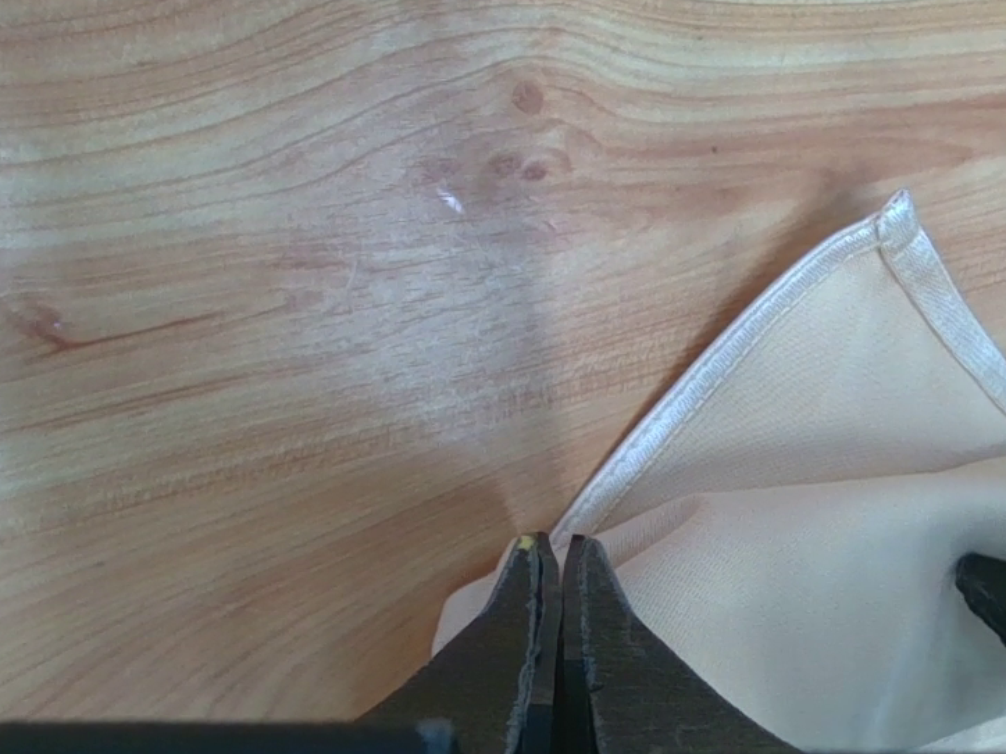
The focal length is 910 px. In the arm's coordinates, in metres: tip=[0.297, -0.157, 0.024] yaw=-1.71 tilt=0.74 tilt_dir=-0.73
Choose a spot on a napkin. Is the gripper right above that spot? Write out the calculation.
Napkin: pixel (856, 543)
Spot straight below the gripper: (517, 524)
Error right in the image: about 0.068 m
Error up in the image: about -0.010 m
Image right, in the arm's axes = (cos(yaw), sin(yaw)) = (cos(-1.71), sin(-1.71)) = (-0.139, -0.990)
Image up, in the arm's axes = (-sin(yaw), cos(yaw)) = (0.990, -0.139)
Move = error right * image right + error up * image up = 0.068 * (-0.139, -0.990) + (-0.010) * (0.990, -0.139) = (-0.019, -0.066) m
Target = tip + move = (0.297, -0.157) + (-0.019, -0.066) = (0.278, -0.223) m
Length of the move = sqrt((-0.019)^2 + (-0.066)^2) = 0.069 m
Lined up (within 0.02 m)? 0.069 >= 0.02, so no
